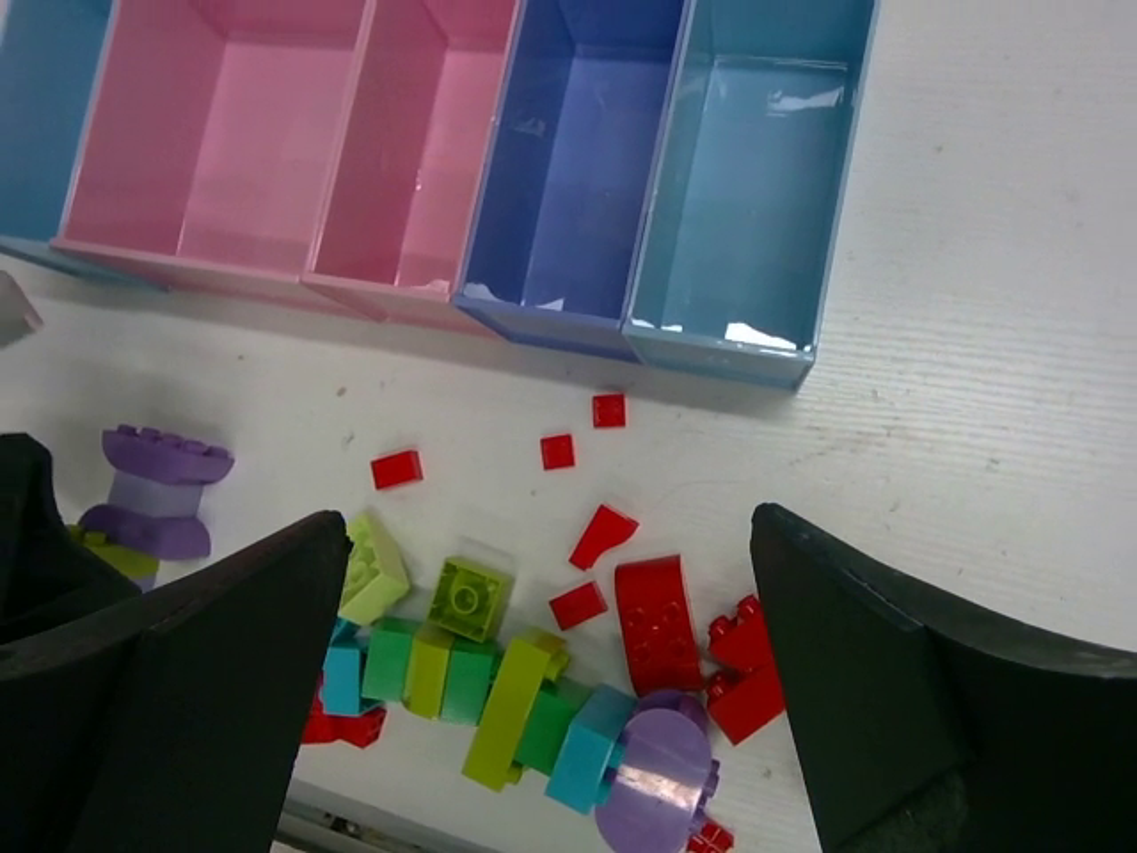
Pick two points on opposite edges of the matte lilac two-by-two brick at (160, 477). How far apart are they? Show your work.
Actual size ≈ 6.4 cm
Endpoints: (141, 551), (172, 435)
Apparent size = √((172 - 141)² + (551 - 435)²) = 120 px
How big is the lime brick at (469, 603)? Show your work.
Actual size ≈ 3.6 cm
Endpoints: (459, 634), (482, 565)
Apparent size = √((482 - 459)² + (634 - 565)²) = 73 px
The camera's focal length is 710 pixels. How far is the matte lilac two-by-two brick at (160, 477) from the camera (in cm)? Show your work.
Depth = focal length · actual size / apparent size = 710 · 6.4 / 120 = 37.9 cm
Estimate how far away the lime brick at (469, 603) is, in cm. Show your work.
Depth = focal length · actual size / apparent size = 710 · 3.6 / 73 = 35.0 cm
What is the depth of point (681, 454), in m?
0.341
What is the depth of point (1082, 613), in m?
0.294
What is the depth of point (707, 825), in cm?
31.6
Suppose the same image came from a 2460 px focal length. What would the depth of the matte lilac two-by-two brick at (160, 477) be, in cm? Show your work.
Depth = focal length · actual size / apparent size = 2460 · 6.4 / 120 = 131.2 cm
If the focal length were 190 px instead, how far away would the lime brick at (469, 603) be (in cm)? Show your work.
Depth = focal length · actual size / apparent size = 190 · 3.6 / 73 = 9.4 cm
